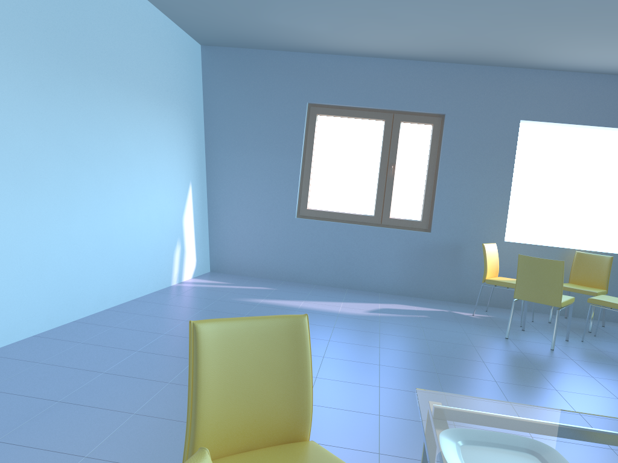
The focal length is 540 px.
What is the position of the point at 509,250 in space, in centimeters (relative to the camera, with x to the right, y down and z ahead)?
(210, 20, 562)

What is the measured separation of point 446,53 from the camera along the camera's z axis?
5250 mm

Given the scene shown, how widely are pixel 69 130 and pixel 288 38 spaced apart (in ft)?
8.73

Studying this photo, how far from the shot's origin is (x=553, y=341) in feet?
13.6

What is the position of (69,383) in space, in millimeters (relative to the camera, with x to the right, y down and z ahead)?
(-1150, 730, 2565)

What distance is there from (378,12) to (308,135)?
1829mm

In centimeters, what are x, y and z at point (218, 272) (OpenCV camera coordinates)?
(-102, 47, 605)

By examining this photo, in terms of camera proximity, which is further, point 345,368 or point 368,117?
point 368,117

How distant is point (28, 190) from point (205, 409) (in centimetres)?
231

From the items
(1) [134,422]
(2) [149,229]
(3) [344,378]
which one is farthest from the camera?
(2) [149,229]

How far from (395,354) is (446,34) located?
2.81 metres

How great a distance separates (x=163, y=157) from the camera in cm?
482

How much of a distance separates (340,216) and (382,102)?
130 centimetres

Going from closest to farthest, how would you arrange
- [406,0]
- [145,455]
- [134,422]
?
[145,455] < [134,422] < [406,0]

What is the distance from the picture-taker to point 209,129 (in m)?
5.96

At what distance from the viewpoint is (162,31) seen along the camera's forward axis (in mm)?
4852

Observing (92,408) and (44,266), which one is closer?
(92,408)

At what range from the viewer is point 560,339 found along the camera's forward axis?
4.52 metres

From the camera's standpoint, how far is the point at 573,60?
503 cm

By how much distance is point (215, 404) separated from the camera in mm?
1289

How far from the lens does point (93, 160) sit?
364cm

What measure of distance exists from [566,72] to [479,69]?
858 millimetres

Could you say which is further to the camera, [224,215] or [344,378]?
[224,215]
